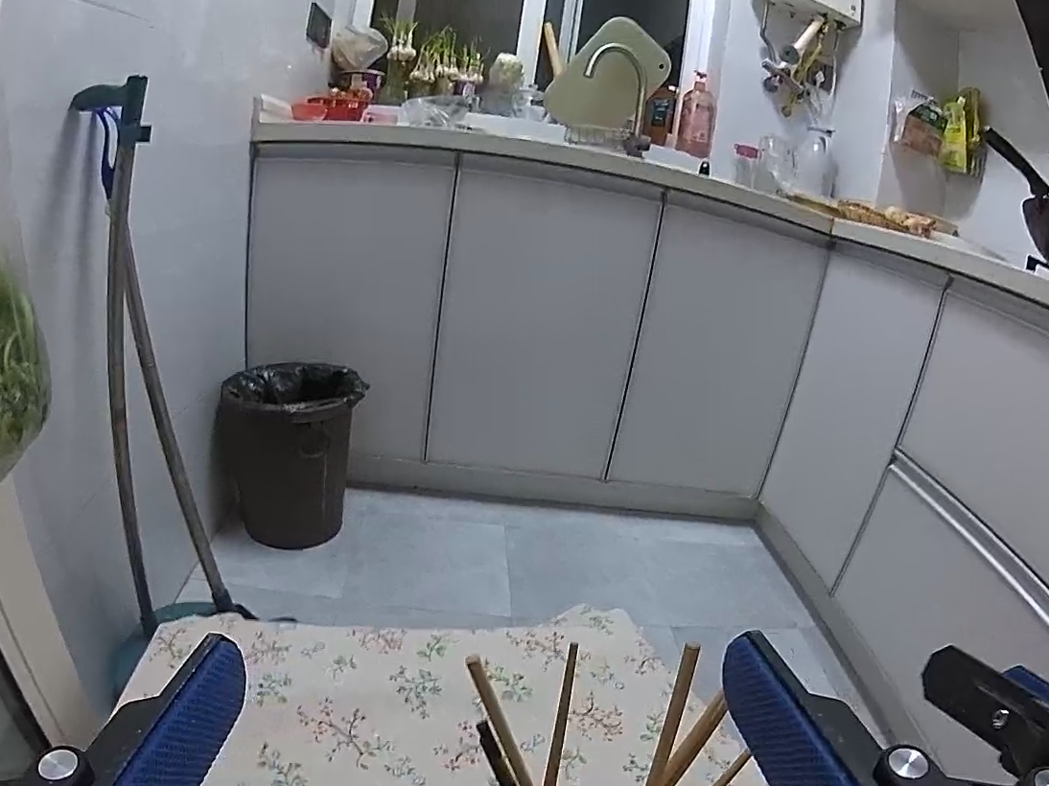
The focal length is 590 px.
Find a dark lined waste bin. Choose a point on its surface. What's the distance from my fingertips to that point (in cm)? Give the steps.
Where the fingertips would meet: at (486, 630), depth: about 13.1 cm
Dark lined waste bin: at (287, 415), depth: about 93.5 cm
Forward = object depth - fingertip depth = 93.5 - 13.1 = 80.4 cm
Right of the fingertips: about -33.1 cm
Down from the fingertips: about -13.5 cm
Total distance = sqrt(forward^2 + right^2 + down^2) = sqrt(80.4^2 + (-33.1)^2 + (-13.5)^2) = 88.0 cm
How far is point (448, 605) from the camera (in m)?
1.01
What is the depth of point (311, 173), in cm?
98.1
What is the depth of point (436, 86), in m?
1.37
